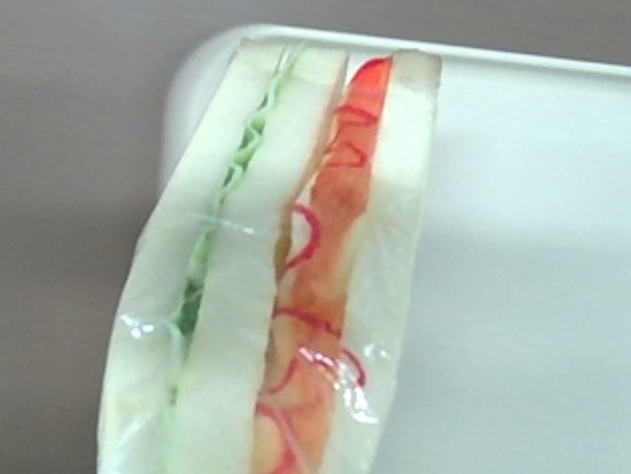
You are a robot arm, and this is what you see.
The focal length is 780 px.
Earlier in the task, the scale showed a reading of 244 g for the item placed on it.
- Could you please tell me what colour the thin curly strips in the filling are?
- The thin curly strips are red.
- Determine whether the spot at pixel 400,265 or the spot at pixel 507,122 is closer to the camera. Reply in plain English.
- Of the two, the spot at pixel 400,265 and the spot at pixel 507,122, the one nearest the camera is the spot at pixel 400,265.
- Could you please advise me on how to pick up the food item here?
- Grip it gently and evenly across the outer faces so that the soft bread isn't squashed and the filling stays in place.
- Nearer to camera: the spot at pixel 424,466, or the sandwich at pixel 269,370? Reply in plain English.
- In the comparison between the spot at pixel 424,466 and the sandwich at pixel 269,370, the closer to the camera is the sandwich at pixel 269,370.
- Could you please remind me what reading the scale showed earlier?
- 244 g
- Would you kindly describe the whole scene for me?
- A sandwich in clear plastic wrap is seen close up, with its cut side showing pale bread, a green leafy layer and an orange filling with red strips. Behind it is a smooth white tray-like surface with a rounded corner, and a brownish-grey surface lies beyond that.
